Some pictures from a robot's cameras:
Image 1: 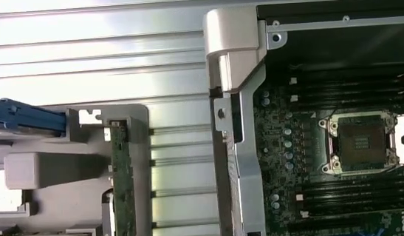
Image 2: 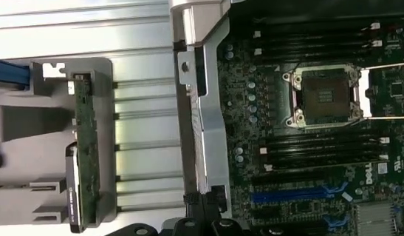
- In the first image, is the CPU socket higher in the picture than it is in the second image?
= no
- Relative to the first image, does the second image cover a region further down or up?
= down
